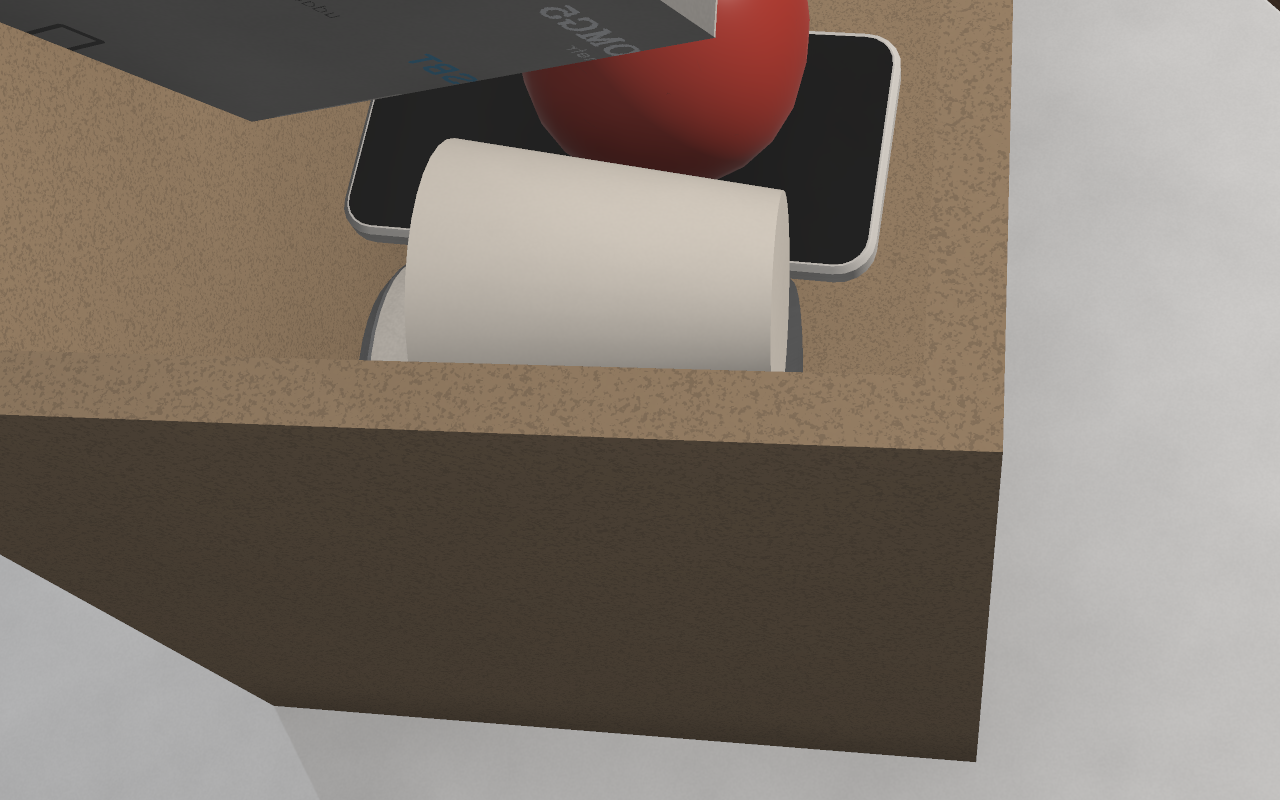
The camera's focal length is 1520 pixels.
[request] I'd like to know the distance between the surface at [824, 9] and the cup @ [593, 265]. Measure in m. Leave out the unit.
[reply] 0.222
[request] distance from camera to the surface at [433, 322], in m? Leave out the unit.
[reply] 0.319
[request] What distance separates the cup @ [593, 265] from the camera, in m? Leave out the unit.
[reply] 0.317
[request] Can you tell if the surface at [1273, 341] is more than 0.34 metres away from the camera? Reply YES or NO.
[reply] YES
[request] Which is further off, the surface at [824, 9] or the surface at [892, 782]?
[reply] surface at [824, 9]
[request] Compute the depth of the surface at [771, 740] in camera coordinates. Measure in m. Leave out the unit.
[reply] 0.404
